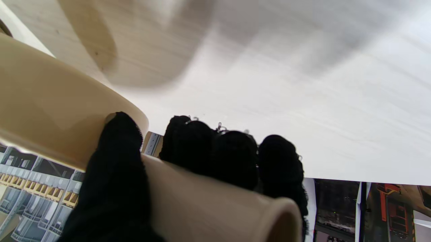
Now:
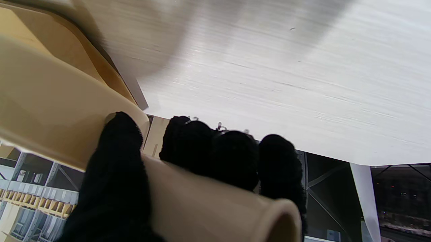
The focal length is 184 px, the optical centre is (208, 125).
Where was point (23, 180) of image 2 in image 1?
[12, 164]
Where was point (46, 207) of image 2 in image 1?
[31, 188]
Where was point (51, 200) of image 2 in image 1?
[35, 182]
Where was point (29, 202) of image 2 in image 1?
[16, 183]
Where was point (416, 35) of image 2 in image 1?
[260, 127]
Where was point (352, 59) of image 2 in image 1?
[242, 127]
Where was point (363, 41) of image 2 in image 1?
[243, 124]
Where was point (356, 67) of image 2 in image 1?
[246, 130]
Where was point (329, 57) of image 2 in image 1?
[232, 125]
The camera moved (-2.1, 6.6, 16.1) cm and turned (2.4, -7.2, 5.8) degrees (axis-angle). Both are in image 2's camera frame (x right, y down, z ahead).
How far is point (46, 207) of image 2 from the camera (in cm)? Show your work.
Same point in image 1: (31, 188)
Lens distortion: small
Corrected for the turn = (31, 188) rotated by (-2.4, 7.2, -5.8) degrees = (75, 205)
Parallax in x = 75 - 46 = 29 px
Pixels from centre = 75 - 208 = -133 px
Depth = (focal length · move right - pixels from centre · move ahead) / parallax = (184 · (-2.1) - (-133) · 16.1) / 29 = (-386.4 - (-2141.3)) / 29 = 1754.9 / 29 = 60.5 cm
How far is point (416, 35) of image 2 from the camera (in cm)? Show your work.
Same point in image 1: (260, 127)
Lens distortion: too large to triangulate
Depth by eye ≈ 12.2 cm
